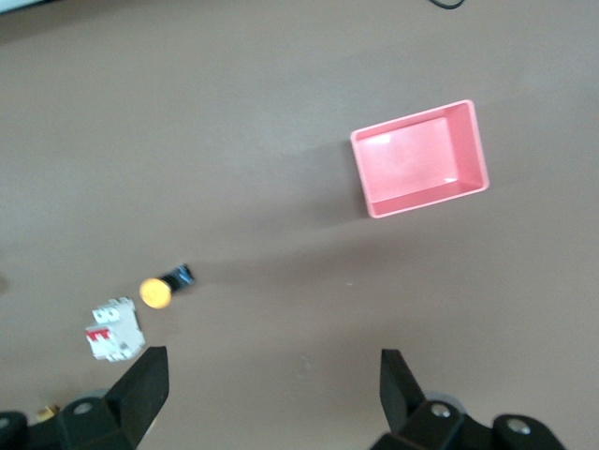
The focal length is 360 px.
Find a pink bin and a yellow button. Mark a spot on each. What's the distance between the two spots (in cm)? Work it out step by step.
Pink bin: pixel (418, 159), depth ≈ 49.9 cm
Yellow button: pixel (154, 291), depth ≈ 47.0 cm
Offset in the image plane ≈ 39.4 cm
Depth offset = 49.9 - 47.0 = 2.9 cm
Total distance = √(offset in the image plane² + depth offset²) = √(39.4² + 2.9²) = 39.5 cm
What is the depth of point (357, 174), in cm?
50.8
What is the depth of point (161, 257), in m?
0.542
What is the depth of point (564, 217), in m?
0.502
